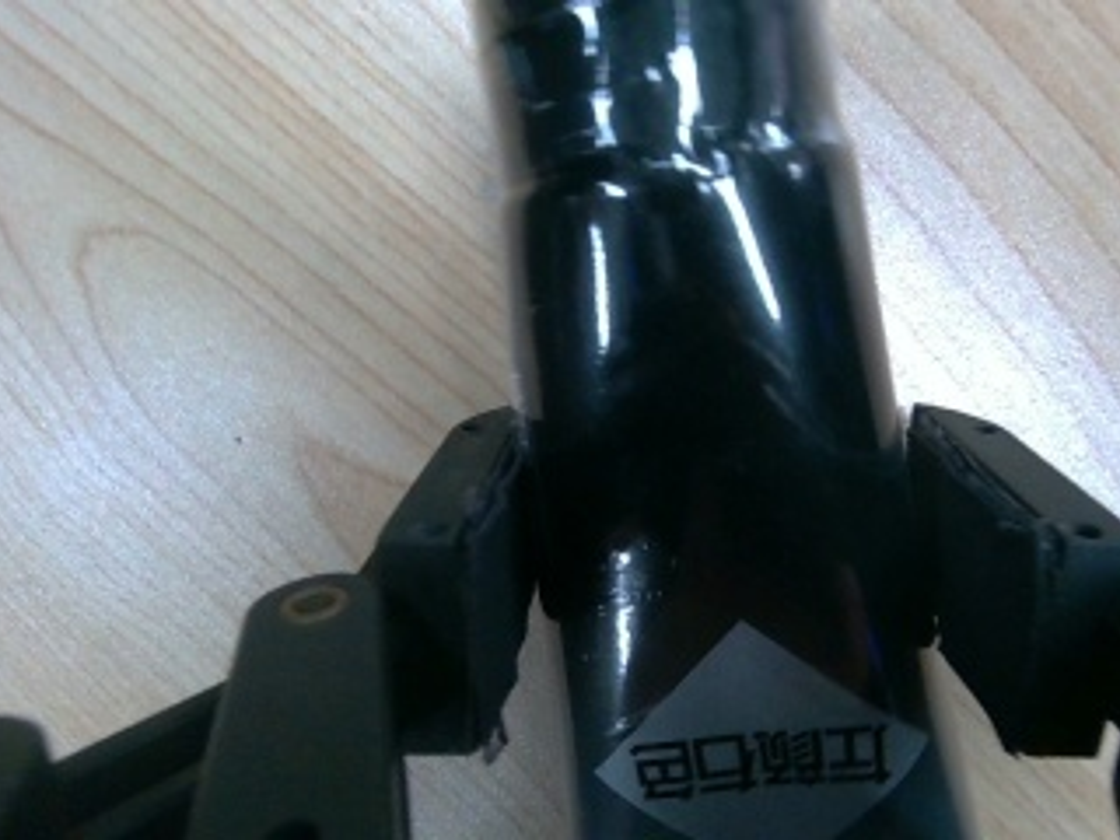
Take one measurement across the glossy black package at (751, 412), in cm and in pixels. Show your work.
Physical size ≈ 3.9 cm
Endpoints: (530, 445), (890, 393)
Size in pixels = √((890 - 530)² + (445 - 393)²) = 364 px
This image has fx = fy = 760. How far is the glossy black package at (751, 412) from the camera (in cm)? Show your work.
Distance = focal length · physical size / size in pixels = 760 · 3.9 / 364 = 8.1 cm
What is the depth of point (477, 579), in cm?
7.0
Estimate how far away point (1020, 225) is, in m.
0.107
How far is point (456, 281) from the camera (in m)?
0.108
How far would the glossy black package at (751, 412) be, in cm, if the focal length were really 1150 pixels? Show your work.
Distance = focal length · physical size / size in pixels = 1150 · 3.9 / 364 = 12.3 cm
